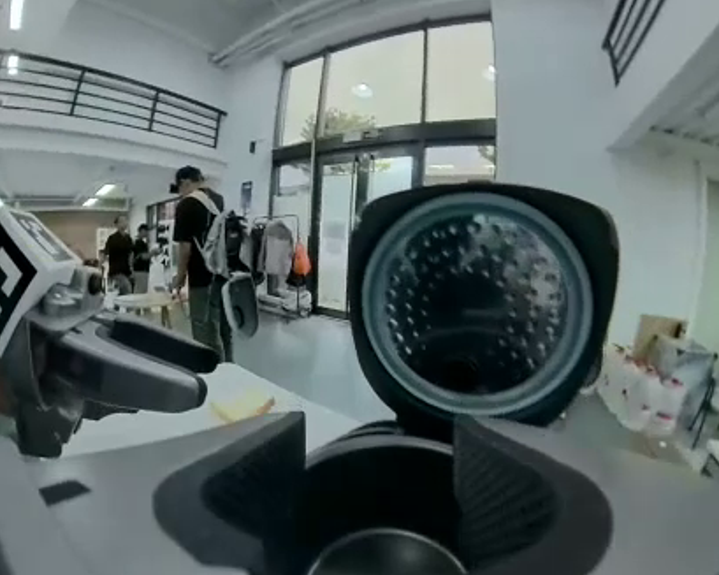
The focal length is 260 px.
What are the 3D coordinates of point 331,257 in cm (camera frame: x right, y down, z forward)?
(-42.6, -45.1, 397.2)

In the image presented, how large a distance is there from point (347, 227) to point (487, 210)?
366.8cm

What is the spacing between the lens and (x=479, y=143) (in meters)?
2.75

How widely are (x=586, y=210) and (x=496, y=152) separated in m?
3.09

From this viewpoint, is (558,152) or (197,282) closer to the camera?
(197,282)

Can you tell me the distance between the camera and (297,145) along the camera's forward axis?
3938 millimetres

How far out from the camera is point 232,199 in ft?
14.68

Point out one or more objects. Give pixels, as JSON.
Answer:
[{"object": "pot", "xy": [378, 505]}]

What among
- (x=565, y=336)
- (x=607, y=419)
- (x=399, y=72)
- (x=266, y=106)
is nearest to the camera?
(x=565, y=336)

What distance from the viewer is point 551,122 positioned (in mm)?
2129

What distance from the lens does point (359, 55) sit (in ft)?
10.96

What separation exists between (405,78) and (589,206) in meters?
4.06

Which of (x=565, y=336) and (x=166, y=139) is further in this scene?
(x=166, y=139)

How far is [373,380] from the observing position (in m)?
0.30

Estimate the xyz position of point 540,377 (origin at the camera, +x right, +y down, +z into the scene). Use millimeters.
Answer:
(176, 88, 219)

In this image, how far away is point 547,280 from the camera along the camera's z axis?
0.21 meters

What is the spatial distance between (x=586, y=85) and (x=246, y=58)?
544.5 cm

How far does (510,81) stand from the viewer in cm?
227.1
